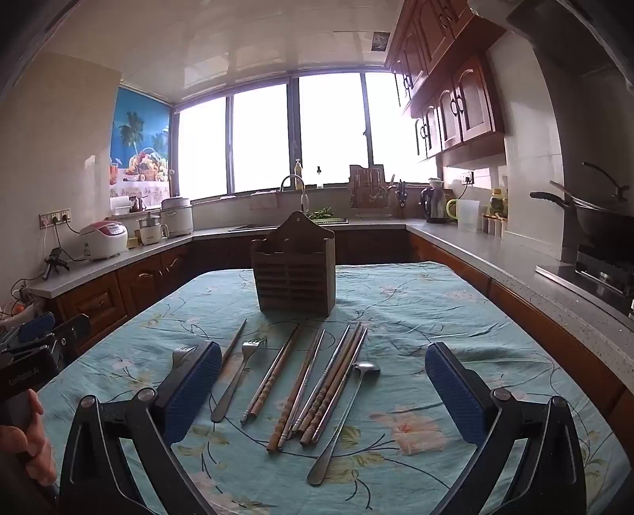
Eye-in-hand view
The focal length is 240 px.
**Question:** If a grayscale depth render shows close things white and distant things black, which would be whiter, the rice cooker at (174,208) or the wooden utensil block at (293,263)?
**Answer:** The wooden utensil block.

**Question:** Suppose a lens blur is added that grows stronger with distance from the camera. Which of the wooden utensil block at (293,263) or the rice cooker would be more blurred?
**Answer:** The rice cooker.

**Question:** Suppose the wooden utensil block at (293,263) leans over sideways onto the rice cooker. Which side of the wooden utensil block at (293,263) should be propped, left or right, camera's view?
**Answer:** Left.

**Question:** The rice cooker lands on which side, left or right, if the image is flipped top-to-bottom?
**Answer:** Left.

